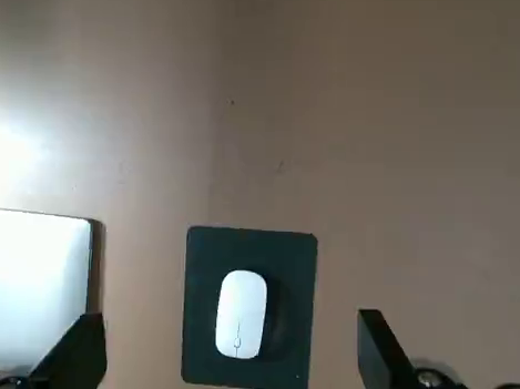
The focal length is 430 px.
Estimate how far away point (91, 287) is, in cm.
56.3
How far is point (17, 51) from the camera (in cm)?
54.9
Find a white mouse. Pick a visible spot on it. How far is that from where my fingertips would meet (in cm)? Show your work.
Where the fingertips would meet: pixel (235, 313), depth ≈ 15.6 cm
White mouse: pixel (243, 290), depth ≈ 52.7 cm
Ahead = object depth − fingertip depth = 52.7 − 15.6 = 37.1 cm
Right of the fingertips ≈ -1.0 cm
Down from the fingertips ≈ 10.3 cm
Total distance = √(ahead² + right² + down²) = √(37.1² + (-1.0)² + 10.3²) = 38.5 cm
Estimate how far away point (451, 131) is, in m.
0.52
